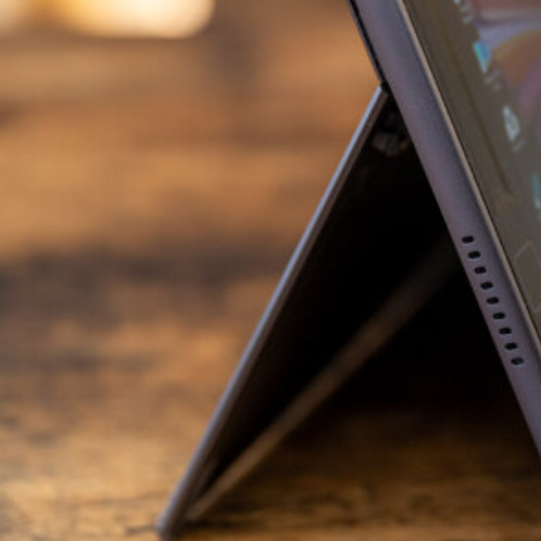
The distance between the lens and the tablet kickstand is 15.4 in.
The distance between the lens and the speaker grille is 13.4 in.
The distance between the lens and the point at (59, 332) is 17.7 in.
